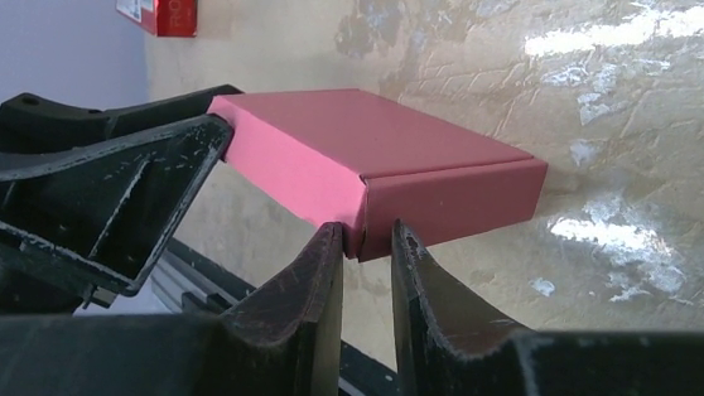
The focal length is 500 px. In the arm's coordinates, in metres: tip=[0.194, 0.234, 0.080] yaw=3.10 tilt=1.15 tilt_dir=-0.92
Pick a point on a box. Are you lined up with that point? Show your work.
Box: pixel (351, 157)
Where the gripper would land if it went straight down: (527, 209)
Gap right in the picture ≈ -0.010 m
Gap up in the picture ≈ 0.023 m
Picture right, in the arm's axes = (cos(yaw), sin(yaw)) = (cos(3.10), sin(3.10)) = (-0.999, 0.042)
Picture up, in the arm's axes = (-sin(yaw), cos(yaw)) = (-0.042, -0.999)
Move = gap right × picture right + gap up × picture up = -0.010 × (-0.999, 0.042) + 0.023 × (-0.042, -0.999) = (0.009, -0.023) m
New position = tip + move = (0.194, 0.234) + (0.009, -0.023) = (0.203, 0.211) m
Distance to move = √(0.009² + (-0.023)²) = 0.025 m
Lined up (within 0.02 m)? 0.025 ≥ 0.02, so no
